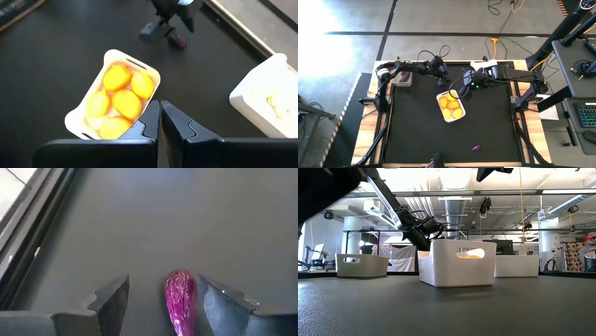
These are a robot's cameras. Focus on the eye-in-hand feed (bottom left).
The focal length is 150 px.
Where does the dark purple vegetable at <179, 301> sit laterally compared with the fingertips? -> 1.1 cm right
